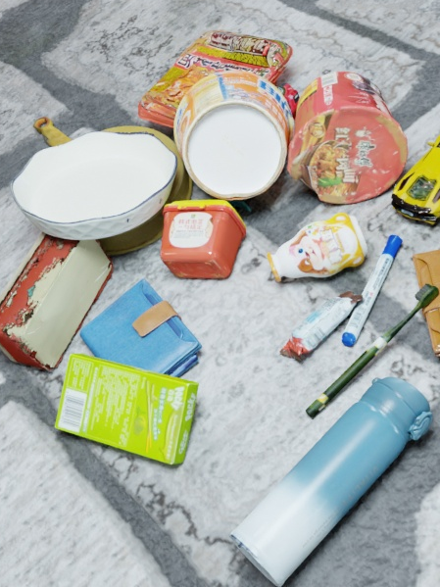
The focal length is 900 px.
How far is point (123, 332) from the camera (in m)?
1.008
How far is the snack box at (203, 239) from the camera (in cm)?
107.0
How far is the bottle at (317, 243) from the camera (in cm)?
101.0
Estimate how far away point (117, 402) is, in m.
0.946
